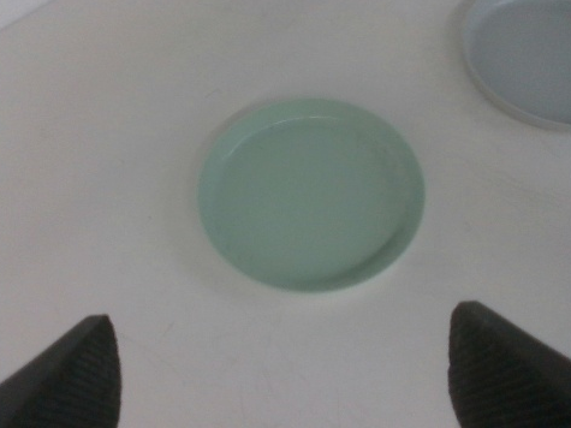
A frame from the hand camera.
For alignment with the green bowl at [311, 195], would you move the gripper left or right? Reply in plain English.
Right for the green bowl.
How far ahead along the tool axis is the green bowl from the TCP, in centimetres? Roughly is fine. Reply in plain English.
The green bowl: 34 centimetres.
